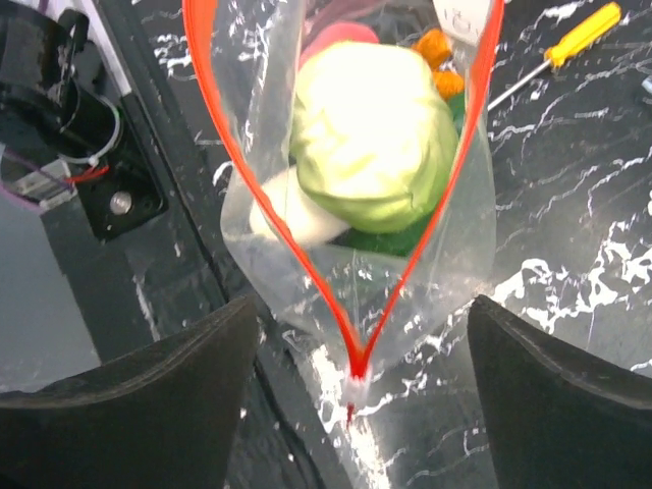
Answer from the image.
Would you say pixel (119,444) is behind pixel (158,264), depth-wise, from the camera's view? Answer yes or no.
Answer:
No.
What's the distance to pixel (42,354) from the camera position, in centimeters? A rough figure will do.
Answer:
About 40 centimetres.
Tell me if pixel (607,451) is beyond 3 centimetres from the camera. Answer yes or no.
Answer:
Yes.
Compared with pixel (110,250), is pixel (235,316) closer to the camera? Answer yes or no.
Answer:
Yes.
